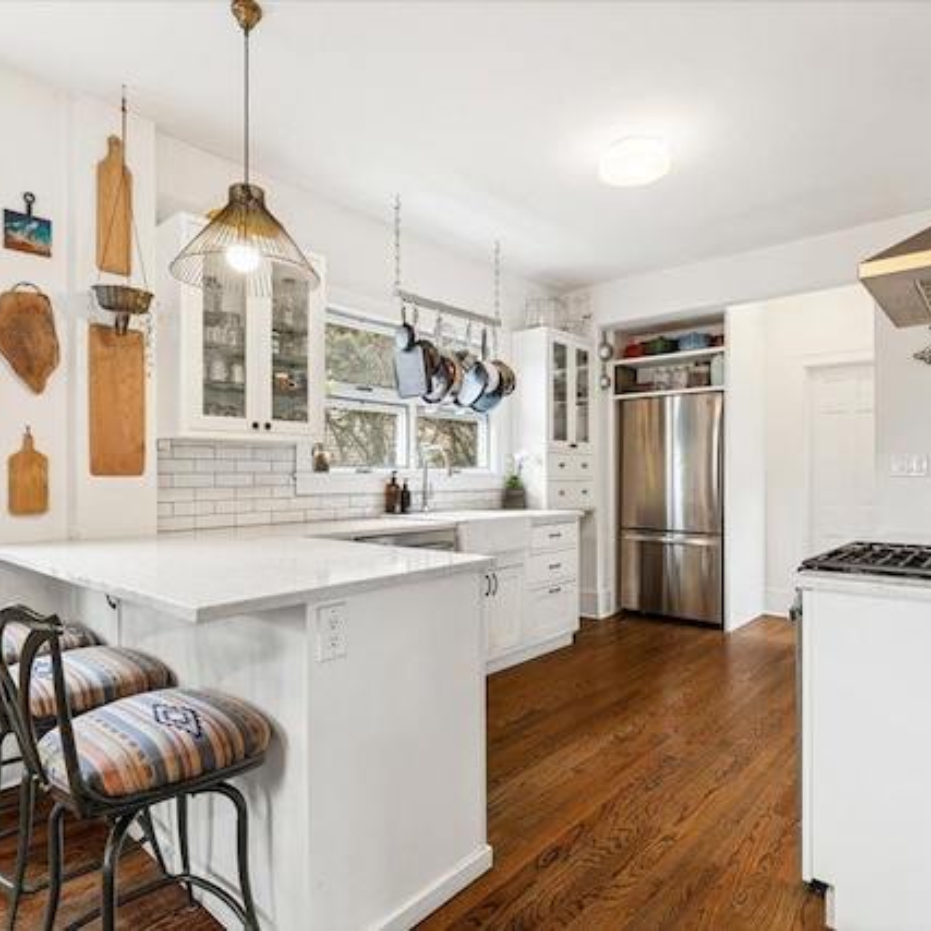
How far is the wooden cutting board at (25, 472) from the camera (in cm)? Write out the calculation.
Opposite edges: (27, 428), (27, 517)
True span ~ 33.2 cm
Span in the image = 517 - 428 = 89 px
Focal length ~ 660 px
Distance from the camera = focal length * true span / span in the image = 660 * 33.2 / 89 = 246.2 cm
